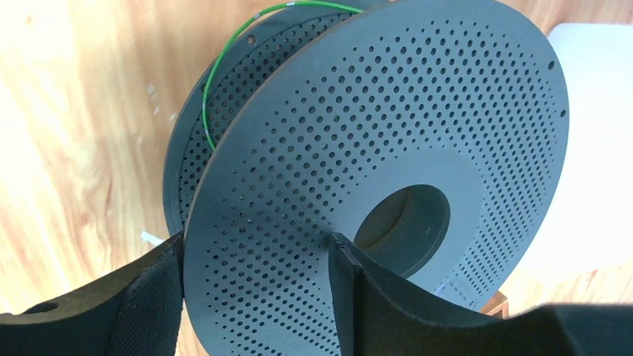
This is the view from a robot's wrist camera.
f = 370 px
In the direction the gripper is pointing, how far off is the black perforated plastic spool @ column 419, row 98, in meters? 0.032 meters
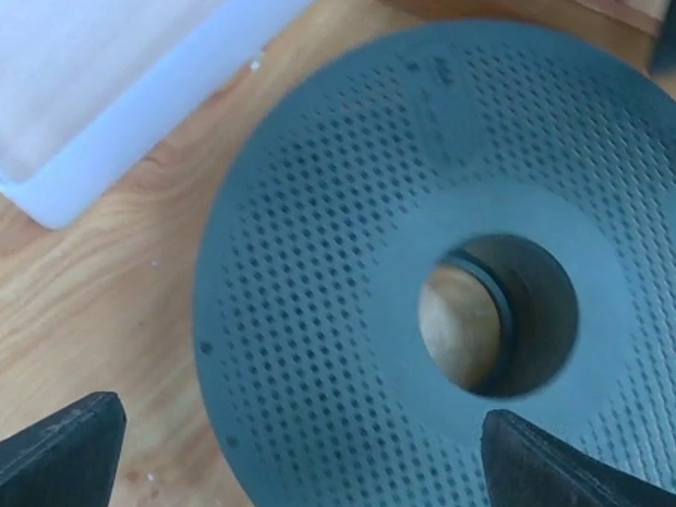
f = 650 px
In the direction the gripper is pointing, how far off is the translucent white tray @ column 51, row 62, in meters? 0.170 meters
